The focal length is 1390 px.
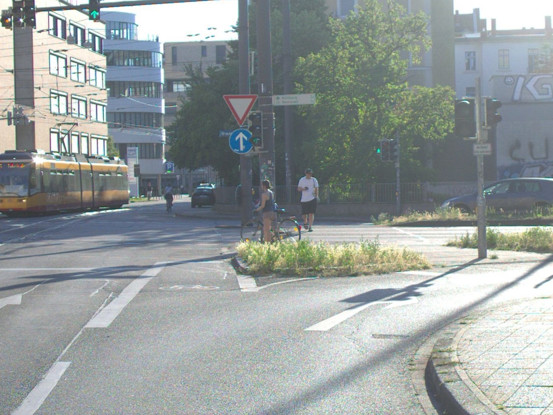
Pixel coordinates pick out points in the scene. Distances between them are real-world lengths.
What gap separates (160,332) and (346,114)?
153 ft

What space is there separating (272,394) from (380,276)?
1258cm

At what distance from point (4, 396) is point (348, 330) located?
17.6 ft

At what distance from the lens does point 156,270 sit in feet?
82.0

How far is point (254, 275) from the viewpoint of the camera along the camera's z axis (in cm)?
2324

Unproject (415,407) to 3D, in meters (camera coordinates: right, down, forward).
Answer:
(0.99, 1.41, 9.90)

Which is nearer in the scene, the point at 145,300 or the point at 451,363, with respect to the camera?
the point at 451,363

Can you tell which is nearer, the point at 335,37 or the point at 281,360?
the point at 281,360

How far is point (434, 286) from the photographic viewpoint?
2075cm

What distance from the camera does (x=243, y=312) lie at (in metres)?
16.7

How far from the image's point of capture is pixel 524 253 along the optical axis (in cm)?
2830

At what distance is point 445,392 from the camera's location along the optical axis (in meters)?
10.5

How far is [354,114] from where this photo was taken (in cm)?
6138

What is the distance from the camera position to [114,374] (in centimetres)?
1135

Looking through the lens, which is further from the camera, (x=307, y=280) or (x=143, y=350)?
(x=307, y=280)

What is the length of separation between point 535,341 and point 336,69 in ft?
157

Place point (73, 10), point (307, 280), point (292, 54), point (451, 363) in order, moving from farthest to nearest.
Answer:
point (292, 54) → point (73, 10) → point (307, 280) → point (451, 363)

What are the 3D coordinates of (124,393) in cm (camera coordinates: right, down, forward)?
(-113, 138, 1037)

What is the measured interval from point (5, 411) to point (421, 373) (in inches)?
150

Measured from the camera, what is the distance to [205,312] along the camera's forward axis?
16.7 meters

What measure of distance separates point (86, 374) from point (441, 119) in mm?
56949

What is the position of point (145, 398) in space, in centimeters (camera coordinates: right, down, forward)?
(-96, 138, 1013)

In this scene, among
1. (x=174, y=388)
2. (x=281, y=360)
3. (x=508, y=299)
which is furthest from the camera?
(x=508, y=299)
